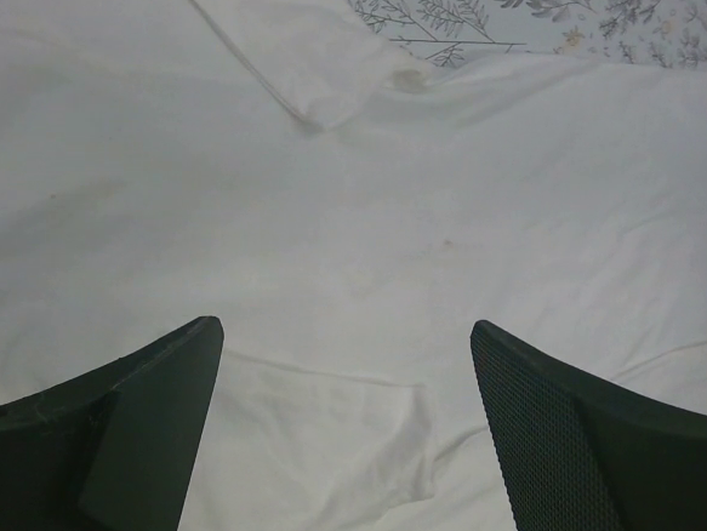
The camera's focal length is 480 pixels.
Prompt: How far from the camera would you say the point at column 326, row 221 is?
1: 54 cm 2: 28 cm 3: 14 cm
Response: 2: 28 cm

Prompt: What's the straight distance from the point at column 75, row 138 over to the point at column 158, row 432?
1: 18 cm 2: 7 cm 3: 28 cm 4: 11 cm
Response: 1: 18 cm

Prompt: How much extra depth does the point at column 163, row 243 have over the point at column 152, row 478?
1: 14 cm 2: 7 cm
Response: 1: 14 cm

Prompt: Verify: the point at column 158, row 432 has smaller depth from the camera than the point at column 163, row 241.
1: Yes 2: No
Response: 1: Yes

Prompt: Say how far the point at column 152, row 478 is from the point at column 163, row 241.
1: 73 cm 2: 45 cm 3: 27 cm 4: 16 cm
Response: 4: 16 cm

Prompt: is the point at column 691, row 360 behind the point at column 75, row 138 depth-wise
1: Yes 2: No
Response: 1: Yes

